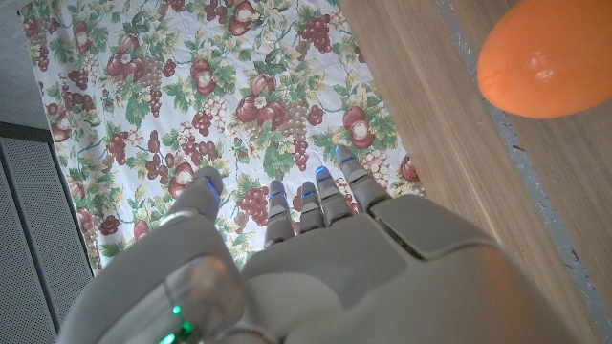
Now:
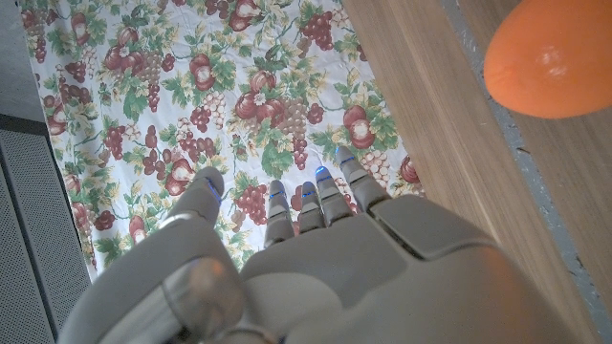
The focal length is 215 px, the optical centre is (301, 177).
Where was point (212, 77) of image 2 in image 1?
[213, 82]
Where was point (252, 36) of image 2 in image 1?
[252, 41]
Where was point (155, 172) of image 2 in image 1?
[158, 176]
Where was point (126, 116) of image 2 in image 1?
[129, 121]
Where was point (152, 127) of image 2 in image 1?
[155, 132]
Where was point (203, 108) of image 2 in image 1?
[204, 112]
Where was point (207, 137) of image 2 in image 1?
[209, 140]
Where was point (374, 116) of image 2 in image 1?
[373, 116]
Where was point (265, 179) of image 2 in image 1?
[267, 181]
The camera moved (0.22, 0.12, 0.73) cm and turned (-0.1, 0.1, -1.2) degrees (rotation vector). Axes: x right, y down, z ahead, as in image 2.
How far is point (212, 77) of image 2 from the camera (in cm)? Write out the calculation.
Same point in image 1: (213, 82)
Lens distortion: small, but non-square pixels can throw off triangulation
Estimated depth ~ 55.5 cm
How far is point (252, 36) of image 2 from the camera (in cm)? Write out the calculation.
Same point in image 1: (252, 41)
Lens distortion: small, but non-square pixels can throw off triangulation
Estimated depth ~ 54.9 cm
